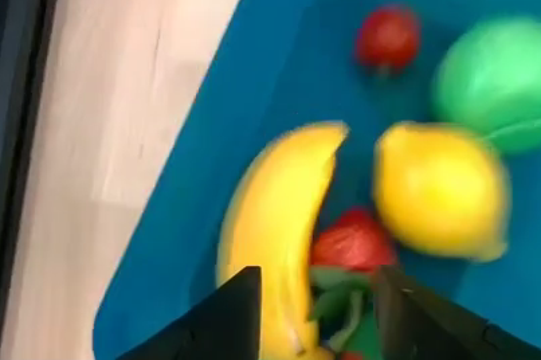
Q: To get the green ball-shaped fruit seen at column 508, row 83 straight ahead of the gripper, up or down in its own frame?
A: Up.
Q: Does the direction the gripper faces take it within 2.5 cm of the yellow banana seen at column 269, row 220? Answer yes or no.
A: Yes.
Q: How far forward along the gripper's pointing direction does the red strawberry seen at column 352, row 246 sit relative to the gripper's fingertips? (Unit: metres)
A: 0.041 m.
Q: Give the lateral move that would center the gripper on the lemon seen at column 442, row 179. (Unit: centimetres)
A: Right: 4.3 cm.
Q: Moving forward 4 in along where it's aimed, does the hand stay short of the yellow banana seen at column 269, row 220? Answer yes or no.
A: No.
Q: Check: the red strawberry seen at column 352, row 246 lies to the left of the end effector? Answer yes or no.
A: No.
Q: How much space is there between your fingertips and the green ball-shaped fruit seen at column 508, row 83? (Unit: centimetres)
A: 9.7 cm.
